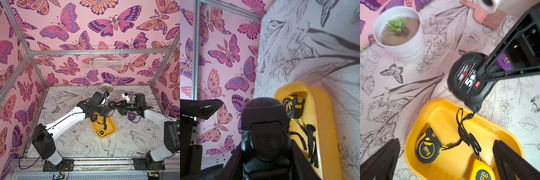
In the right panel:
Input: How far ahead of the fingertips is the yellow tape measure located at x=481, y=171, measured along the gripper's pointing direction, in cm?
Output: 6.6 cm
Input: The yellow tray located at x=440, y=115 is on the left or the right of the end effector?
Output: Left
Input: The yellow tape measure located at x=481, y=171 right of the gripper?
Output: Yep
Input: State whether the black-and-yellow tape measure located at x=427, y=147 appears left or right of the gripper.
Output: Left
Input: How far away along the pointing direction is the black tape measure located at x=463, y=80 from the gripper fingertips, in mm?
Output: 65 mm
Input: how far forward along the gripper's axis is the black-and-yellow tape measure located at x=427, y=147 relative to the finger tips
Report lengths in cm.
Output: 9.9 cm
